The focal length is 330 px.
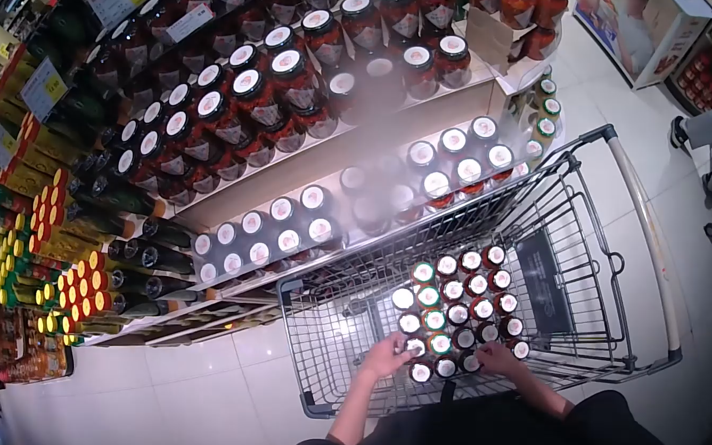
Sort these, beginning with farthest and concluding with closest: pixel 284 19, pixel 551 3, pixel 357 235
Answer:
pixel 357 235, pixel 284 19, pixel 551 3

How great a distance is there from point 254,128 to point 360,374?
50.0 centimetres

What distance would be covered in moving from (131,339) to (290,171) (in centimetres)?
124.3

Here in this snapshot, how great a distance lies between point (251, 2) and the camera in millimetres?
513

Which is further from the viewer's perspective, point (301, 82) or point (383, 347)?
point (383, 347)

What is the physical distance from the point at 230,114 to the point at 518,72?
59.9 centimetres

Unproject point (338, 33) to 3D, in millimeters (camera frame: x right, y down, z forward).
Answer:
(-34, -338, 518)

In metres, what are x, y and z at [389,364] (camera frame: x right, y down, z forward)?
(0.064, 0.274, 0.592)

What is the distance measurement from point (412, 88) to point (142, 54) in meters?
0.569

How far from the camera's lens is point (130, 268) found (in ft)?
2.484

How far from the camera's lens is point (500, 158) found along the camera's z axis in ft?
1.998

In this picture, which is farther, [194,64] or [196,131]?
[194,64]

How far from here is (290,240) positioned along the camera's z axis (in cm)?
67.6

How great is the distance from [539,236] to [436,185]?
1.080 feet

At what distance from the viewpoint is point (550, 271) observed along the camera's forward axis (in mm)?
687

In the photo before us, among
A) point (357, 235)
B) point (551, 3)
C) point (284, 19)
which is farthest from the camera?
point (357, 235)

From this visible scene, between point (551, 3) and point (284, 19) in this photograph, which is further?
point (284, 19)

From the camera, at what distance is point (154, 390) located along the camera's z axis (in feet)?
6.316

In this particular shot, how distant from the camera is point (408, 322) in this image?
87.9cm

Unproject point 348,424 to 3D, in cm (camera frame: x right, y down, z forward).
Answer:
(-1.6, 33.6, 47.3)

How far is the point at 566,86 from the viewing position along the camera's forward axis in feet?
5.046

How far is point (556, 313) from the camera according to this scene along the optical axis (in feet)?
2.210

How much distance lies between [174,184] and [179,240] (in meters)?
0.206
